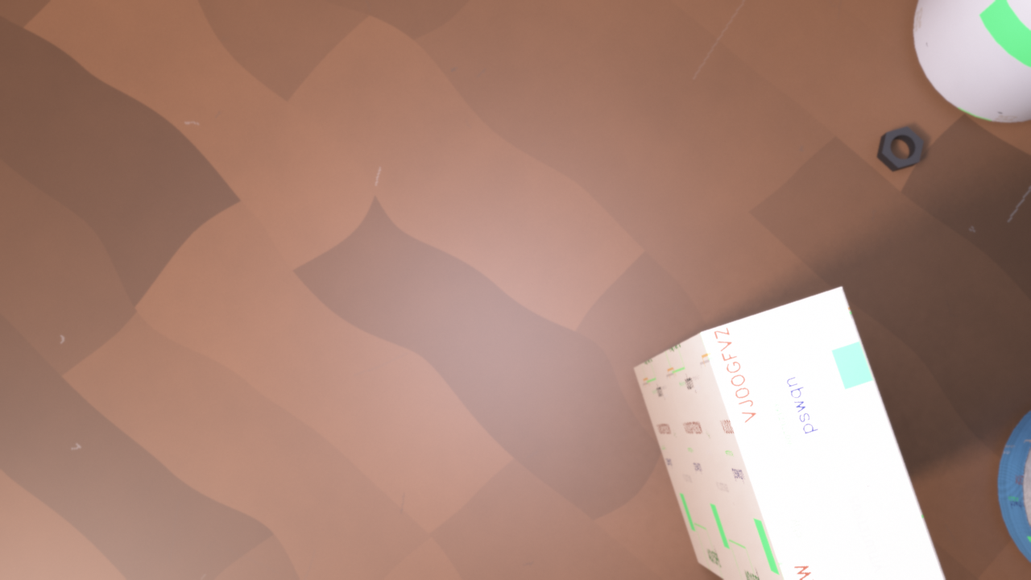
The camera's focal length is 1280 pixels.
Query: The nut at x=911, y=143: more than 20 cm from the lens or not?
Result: Yes.
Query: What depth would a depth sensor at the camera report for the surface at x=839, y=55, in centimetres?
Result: 55.4 cm.
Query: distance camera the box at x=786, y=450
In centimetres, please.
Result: 34.7 cm.
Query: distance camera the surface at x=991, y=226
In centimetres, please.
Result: 54.6 cm.
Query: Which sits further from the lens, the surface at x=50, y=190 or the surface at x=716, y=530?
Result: The surface at x=50, y=190.
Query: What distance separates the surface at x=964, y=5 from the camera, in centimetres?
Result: 49.0 cm.
